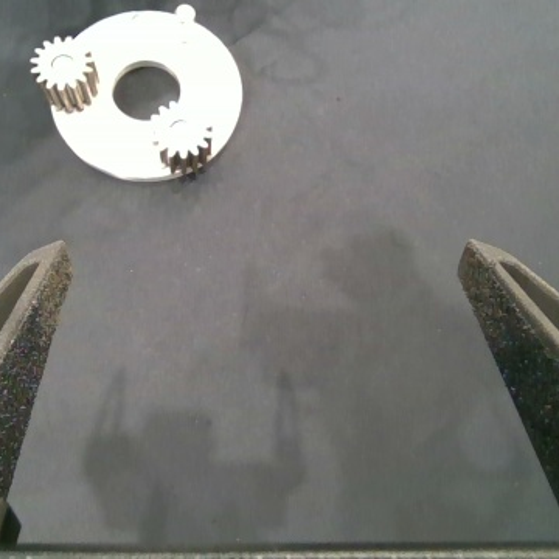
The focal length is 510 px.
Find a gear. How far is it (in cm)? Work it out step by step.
Location: (64, 69)
Edge pixels: (42, 88), (92, 60)
Size in pixels = √((92 − 42)² + (88 − 60)²) = 57 px
True size ≈ 3.9 cm
Depth = focal length × true size ÷ size in pixels = 510 × 3.9 ÷ 57 = 34.9 cm
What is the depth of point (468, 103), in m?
0.383
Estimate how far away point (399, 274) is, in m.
0.348
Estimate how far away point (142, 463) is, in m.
0.311
